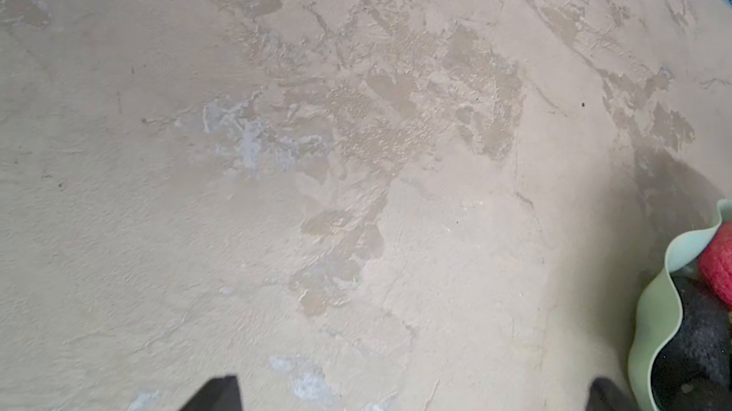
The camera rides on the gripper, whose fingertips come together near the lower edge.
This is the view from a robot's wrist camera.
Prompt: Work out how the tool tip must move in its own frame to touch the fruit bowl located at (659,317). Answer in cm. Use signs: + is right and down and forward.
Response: 16.3, 14.1, 15.6

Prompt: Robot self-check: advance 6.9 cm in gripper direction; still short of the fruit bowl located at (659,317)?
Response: Yes.

